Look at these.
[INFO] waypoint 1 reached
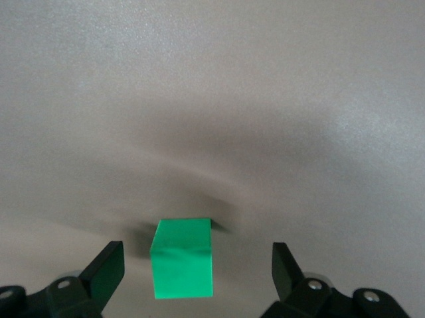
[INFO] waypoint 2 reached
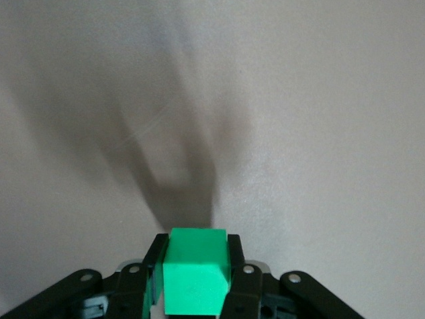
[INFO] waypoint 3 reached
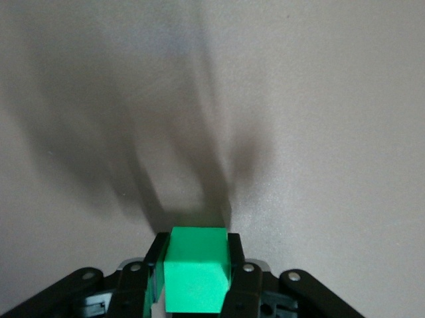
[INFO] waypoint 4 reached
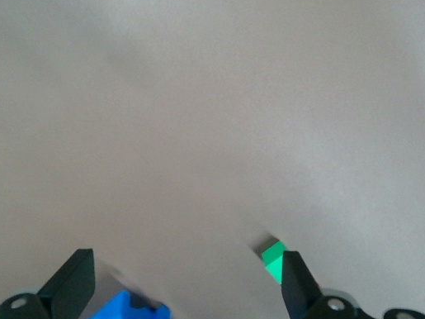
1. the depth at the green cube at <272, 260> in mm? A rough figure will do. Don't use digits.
four hundred eleven millimetres
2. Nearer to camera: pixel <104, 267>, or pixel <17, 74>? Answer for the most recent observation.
pixel <17, 74>
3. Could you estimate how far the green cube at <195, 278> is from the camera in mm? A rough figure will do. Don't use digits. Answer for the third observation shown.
one hundred twenty-seven millimetres
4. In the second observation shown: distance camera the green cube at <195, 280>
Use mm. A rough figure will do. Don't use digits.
one hundred twenty-six millimetres
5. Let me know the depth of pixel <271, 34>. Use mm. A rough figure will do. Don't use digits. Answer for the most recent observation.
three hundred eighty millimetres
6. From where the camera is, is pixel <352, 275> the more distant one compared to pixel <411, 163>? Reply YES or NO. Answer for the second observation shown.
YES
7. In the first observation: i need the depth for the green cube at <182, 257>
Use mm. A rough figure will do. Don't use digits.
one hundred thirty-five millimetres
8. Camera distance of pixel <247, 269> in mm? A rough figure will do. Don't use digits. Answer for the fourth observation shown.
four hundred fifty-four millimetres
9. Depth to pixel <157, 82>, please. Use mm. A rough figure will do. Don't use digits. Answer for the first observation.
one hundred forty-four millimetres
